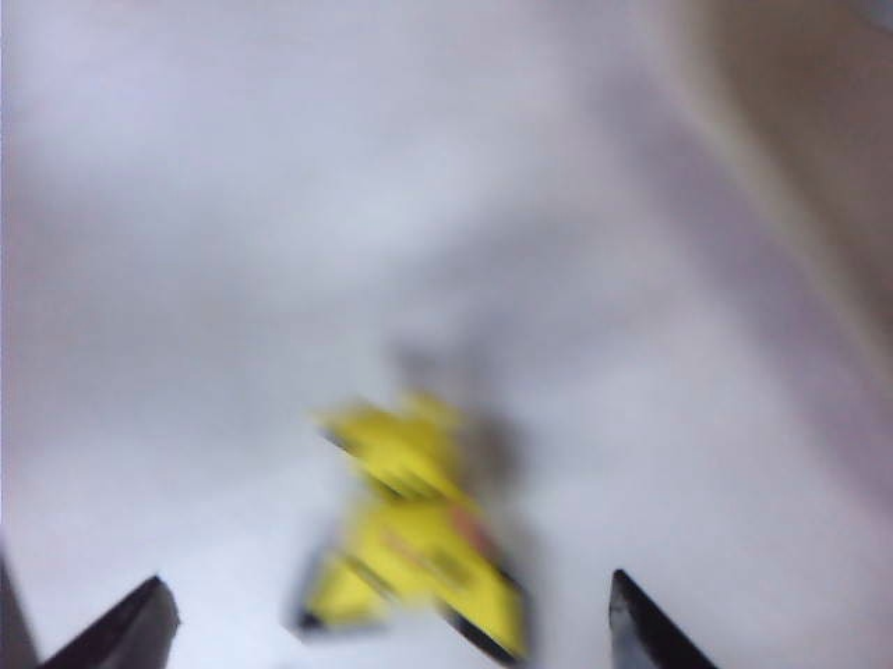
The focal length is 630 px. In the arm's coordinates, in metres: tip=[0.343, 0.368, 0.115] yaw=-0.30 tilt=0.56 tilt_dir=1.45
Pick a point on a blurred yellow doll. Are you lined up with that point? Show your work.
Blurred yellow doll: at (419, 537)
Going straight down, the gripper lands at: (447, 486)
Error right in the image: about -0.006 m
Error up in the image: about -0.011 m
Image right, in the arm's axes = (cos(yaw), sin(yaw)) = (cos(-0.30), sin(-0.30)) = (0.955, -0.296)
Image up, in the arm's axes = (-sin(yaw), cos(yaw)) = (0.296, 0.955)
Move = error right * image right + error up * image up = -0.006 * (0.955, -0.296) + (-0.011) * (0.296, 0.955) = (-0.009, -0.009) m
New position = tip + move = (0.343, 0.368) + (-0.009, -0.009) = (0.334, 0.359) m
Length of the move = sqrt((-0.009)^2 + (-0.009)^2) = 0.013 m
Lined up (within 0.02 m)? 0.013 < 0.02, so yes
